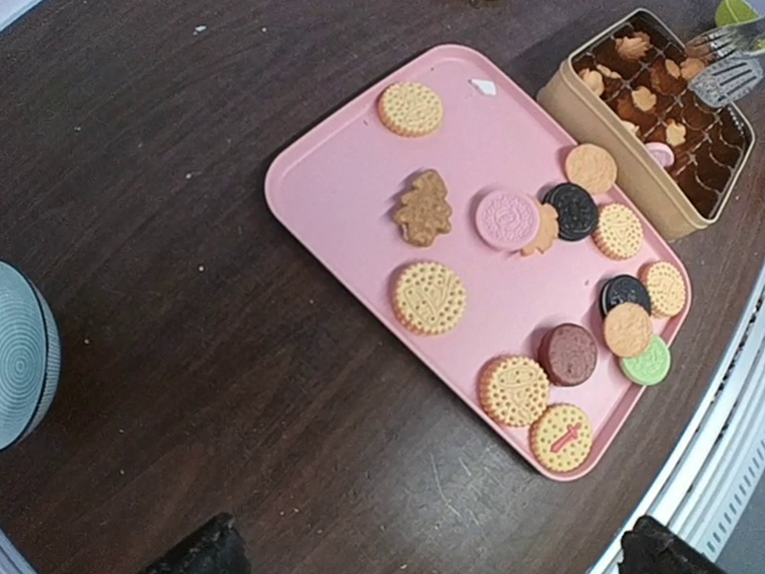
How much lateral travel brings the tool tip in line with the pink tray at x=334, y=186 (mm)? Left: 68 millimetres
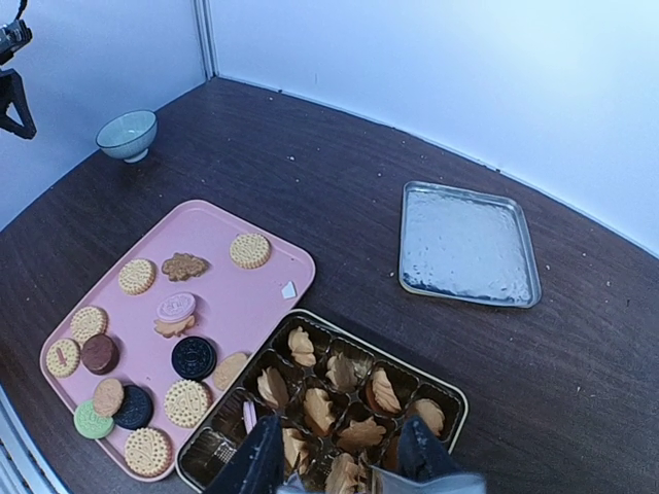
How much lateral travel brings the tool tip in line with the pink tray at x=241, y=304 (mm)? Left: 103 millimetres
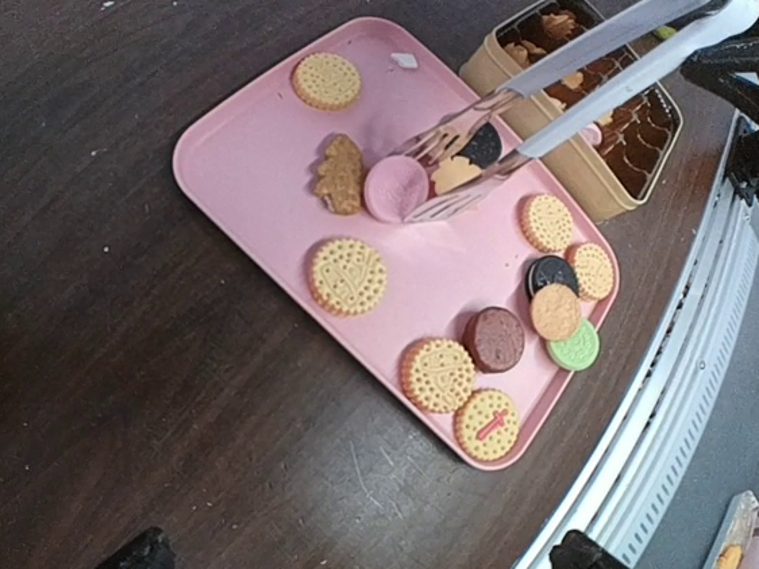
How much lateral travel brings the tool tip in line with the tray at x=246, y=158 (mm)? Left: 76 millimetres
